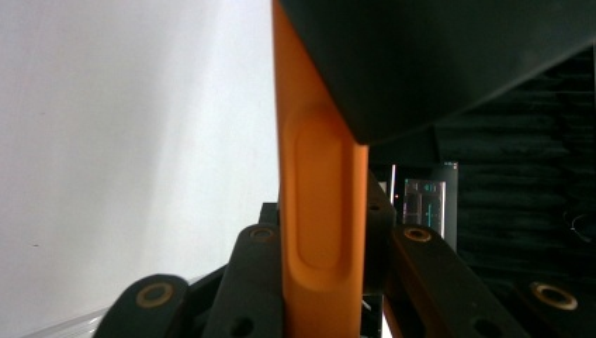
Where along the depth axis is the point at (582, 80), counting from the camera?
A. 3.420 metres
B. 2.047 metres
B
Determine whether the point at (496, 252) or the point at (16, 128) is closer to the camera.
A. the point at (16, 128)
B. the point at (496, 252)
A
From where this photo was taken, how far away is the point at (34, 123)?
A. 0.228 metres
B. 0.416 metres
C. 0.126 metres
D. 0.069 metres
C
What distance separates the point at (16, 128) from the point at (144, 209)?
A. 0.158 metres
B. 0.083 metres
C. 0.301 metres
B
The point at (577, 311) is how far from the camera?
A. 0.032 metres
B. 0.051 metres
B
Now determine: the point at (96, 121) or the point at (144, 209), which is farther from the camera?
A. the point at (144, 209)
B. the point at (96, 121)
A
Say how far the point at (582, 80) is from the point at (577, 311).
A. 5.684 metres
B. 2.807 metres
B
